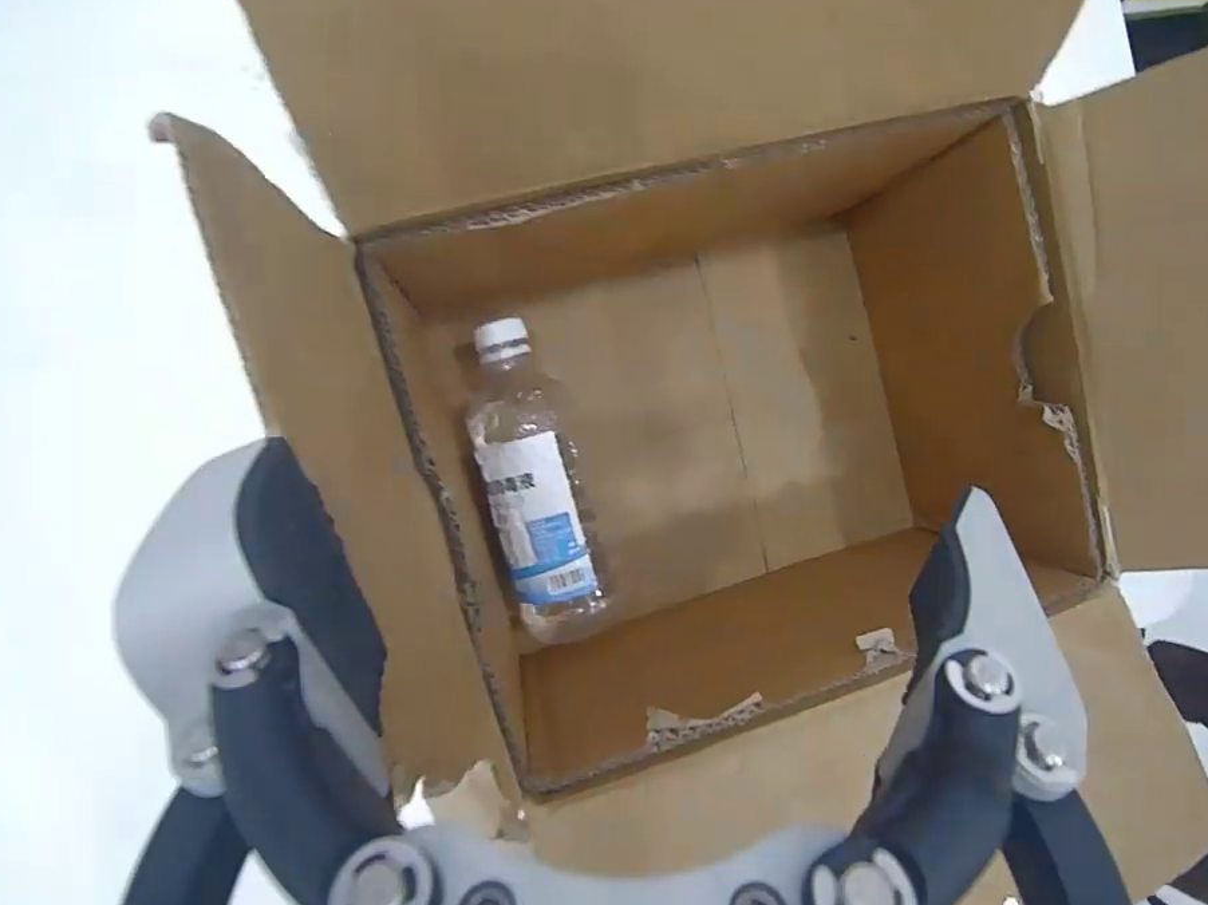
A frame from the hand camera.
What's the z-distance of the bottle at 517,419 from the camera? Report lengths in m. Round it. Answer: 0.35 m
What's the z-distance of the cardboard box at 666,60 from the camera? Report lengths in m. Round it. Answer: 0.22 m
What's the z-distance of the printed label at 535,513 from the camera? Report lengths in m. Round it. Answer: 0.35 m
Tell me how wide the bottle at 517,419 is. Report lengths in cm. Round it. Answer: 5 cm
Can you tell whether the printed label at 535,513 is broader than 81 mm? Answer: No
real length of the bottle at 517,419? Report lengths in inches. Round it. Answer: 8 in
